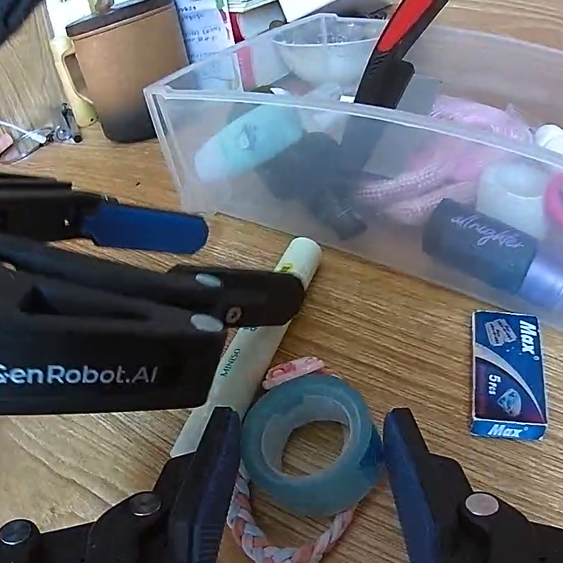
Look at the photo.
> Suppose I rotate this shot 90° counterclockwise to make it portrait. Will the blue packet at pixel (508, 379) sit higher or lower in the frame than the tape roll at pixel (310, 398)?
higher
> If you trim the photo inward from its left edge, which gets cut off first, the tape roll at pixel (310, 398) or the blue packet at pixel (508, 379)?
the tape roll
